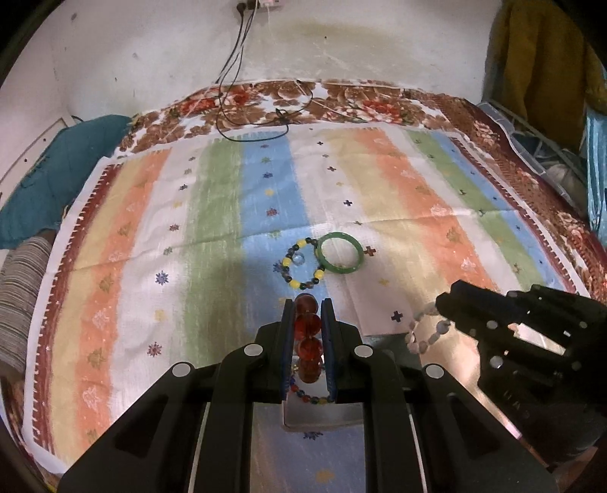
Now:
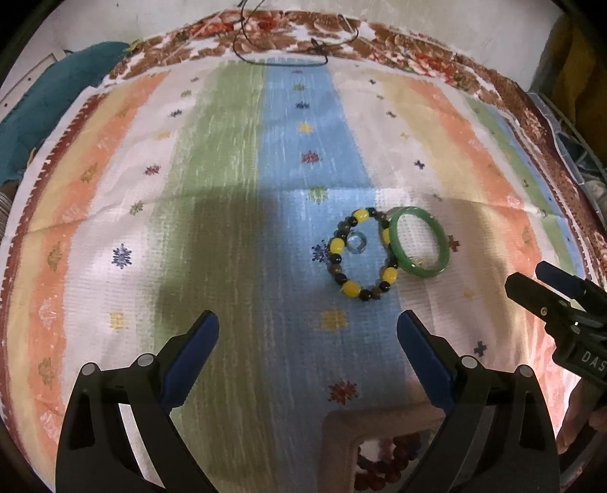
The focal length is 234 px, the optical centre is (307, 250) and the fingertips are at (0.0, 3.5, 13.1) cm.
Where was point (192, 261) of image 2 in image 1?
[205, 278]
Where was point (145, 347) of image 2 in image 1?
[178, 327]
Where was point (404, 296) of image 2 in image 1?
[329, 286]
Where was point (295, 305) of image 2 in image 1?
[264, 296]
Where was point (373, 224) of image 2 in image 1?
[309, 247]
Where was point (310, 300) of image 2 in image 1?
[272, 292]
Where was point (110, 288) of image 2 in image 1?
[154, 297]
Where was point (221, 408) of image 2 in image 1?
[222, 351]
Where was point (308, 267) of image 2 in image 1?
[271, 275]
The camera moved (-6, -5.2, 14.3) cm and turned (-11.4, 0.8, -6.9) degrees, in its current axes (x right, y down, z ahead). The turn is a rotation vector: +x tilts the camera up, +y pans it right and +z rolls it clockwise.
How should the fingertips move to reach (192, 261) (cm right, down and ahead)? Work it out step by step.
Same point in image 1: (205, 278)
Lens distortion: small
With the camera's turn undone = (205, 278) rotated by (11.4, -0.8, 6.9) degrees = (201, 219)
Disparity in y = 219 - 261 = -42 px
Pixels from centre = 219 - 250 = -31 px
Depth = (focal length * move down - pixels from centre * move ahead) / disparity = (234 * (-5.2) - (-31) * 14.3) / (-42) = (-1216.8 - (-443.3)) / (-42) = -773.5 / (-42) = 18.4 cm
Right of the camera ≈ -9.9 cm
Down from the camera ≈ 1.0 cm
From the fingertips = (right, down, depth) - fingertips = (-9.9, 1.0, 18.4) - (0.0, 3.5, 13.1) = (-9.9, -2.5, 5.3) cm
Is that point where the fingertips would close? no
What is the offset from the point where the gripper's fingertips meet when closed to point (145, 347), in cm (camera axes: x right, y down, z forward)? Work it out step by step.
Same point in image 1: (178, 327)
Lens distortion: too large to triangulate
Estimated depth ≈ 14.0 cm
Right of the camera ≈ -12.8 cm
Down from the camera ≈ 7.7 cm
From the fingertips = (right, down, depth) - fingertips = (-12.8, 7.7, 14.0) - (0.0, 3.5, 13.1) = (-12.8, 4.2, 0.9) cm
Is that point where the fingertips would close? no
